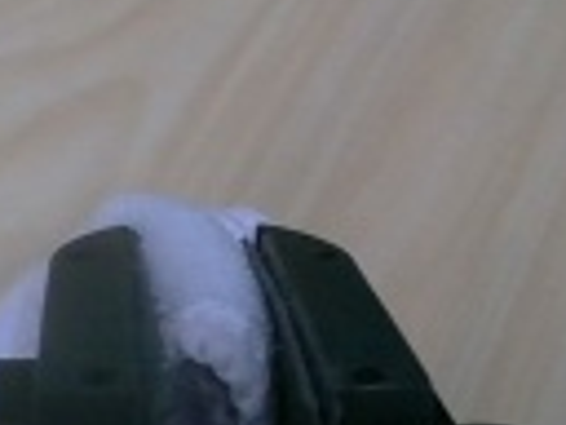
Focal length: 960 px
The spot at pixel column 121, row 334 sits 3.3 inches from the camera.
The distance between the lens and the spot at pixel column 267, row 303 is 3.8 inches.
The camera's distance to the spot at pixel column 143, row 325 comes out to 3.5 inches.
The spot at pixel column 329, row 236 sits 9.2 inches from the camera.
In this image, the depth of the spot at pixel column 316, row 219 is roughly 9.2 inches.
